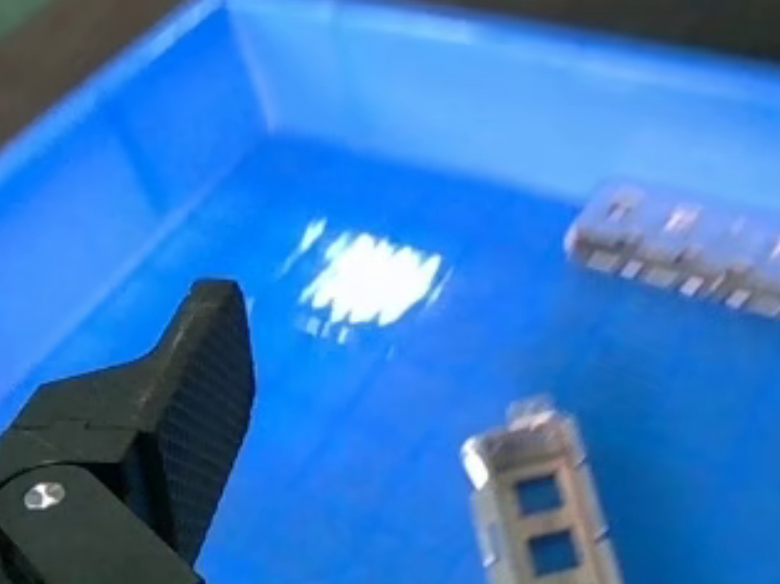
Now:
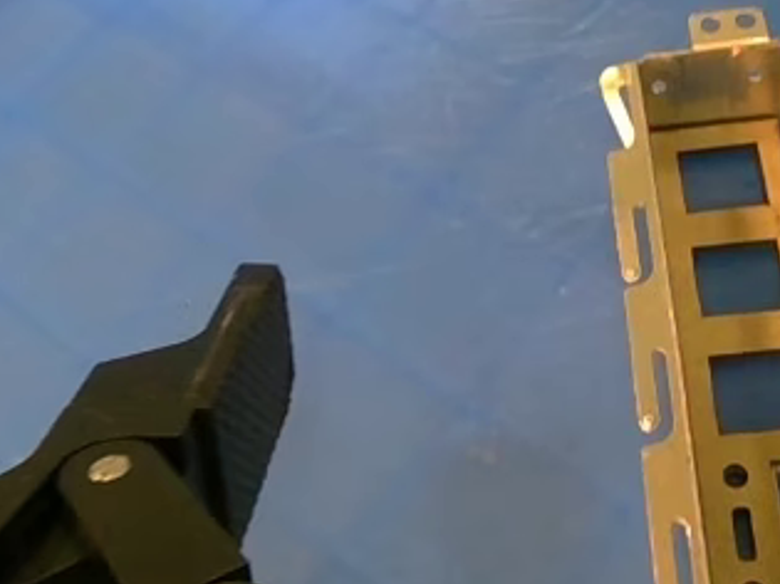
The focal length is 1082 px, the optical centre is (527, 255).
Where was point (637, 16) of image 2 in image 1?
[480, 395]
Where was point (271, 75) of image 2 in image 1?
[256, 456]
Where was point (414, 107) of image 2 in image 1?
[350, 468]
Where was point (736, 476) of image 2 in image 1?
out of view
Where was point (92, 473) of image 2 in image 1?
on the gripper
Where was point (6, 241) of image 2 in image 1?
out of view
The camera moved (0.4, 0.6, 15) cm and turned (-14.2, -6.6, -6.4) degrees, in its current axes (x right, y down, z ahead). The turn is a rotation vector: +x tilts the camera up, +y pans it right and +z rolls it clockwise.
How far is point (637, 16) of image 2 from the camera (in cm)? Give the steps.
Match in image 1: (480, 395)
Lens distortion: small
With the camera's turn undone = (480, 395) rotated by (14.2, 6.6, 6.4) degrees = (605, 127)
Disparity in y = 127 - 16 = 111 px
Pixels from centre = 127 - 255 = -128 px
Depth = (focal length * move down - pixels from centre * move ahead) / disparity = (1082 * 0.6 - (-128) * 15) / 111 = (649.2 - (-1920)) / 111 = 2569.2 / 111 = 23.1 cm
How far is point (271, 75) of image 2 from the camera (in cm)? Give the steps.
Match in image 1: (256, 456)
Lens distortion: small
With the camera's turn undone = (256, 456) rotated by (14.2, 6.6, 6.4) degrees = (383, 161)
Disparity in x = 383 - 271 = 112 px
Pixels from centre = 383 - 527 = -144 px
Depth = (focal length * move right - pixels from centre * move ahead) / disparity = (1082 * 0.4 - (-144) * 15) / 112 = (432.8 - (-2160)) / 112 = 2592.8 / 112 = 23.2 cm
